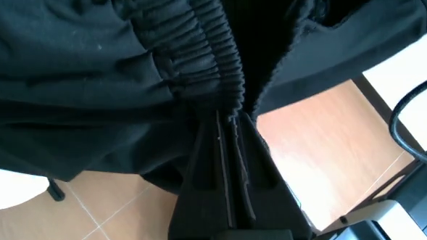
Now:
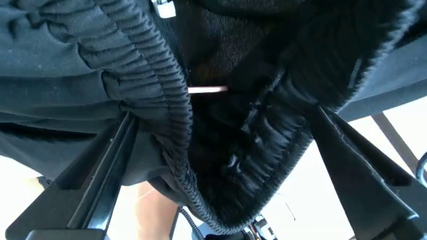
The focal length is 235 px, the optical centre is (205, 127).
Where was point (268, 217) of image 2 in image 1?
hidden
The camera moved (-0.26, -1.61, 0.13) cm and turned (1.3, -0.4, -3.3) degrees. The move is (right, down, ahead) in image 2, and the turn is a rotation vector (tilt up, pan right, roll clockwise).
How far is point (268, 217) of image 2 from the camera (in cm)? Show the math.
Match in image 1: hidden, so can't triangulate
Depth ≈ 102.6 cm
